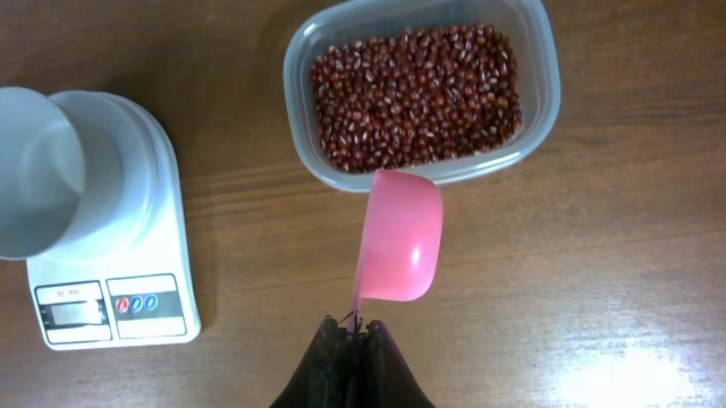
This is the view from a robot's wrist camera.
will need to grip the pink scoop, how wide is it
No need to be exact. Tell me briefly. Best guess: 2 cm.
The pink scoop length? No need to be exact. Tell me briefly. 4 cm end to end.
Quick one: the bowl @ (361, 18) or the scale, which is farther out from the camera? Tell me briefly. The scale, I'd say.
